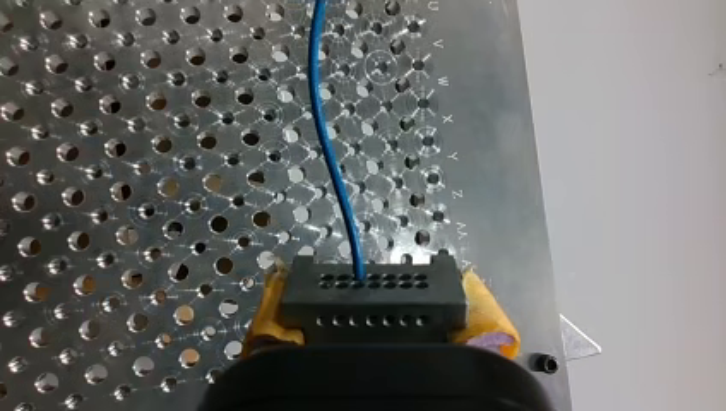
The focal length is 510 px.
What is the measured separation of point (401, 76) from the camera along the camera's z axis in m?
0.268

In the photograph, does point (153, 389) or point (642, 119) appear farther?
point (642, 119)

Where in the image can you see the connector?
(372,290)

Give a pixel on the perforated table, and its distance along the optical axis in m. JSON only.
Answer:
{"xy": [129, 172], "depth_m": 0.237}

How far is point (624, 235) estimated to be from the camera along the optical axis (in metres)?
0.312

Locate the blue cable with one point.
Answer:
(327, 146)

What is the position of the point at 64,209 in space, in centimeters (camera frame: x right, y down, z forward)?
(-13.4, -0.5, 23.0)

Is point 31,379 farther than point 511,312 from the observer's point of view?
No

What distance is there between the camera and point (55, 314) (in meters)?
0.228

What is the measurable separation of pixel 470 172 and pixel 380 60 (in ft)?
0.244

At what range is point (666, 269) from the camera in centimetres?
31.9

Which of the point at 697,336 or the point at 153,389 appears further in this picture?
the point at 697,336

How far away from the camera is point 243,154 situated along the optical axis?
248mm

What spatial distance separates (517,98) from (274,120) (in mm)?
132

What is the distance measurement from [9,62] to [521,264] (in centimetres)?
26.4

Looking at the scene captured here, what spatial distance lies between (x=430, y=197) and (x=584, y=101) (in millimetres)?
118

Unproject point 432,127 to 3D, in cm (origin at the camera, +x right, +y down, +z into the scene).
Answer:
(3.5, -4.9, 27.1)

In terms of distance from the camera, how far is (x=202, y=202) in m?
0.243

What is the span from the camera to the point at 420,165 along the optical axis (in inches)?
10.57

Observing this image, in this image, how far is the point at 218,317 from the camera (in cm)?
24.3
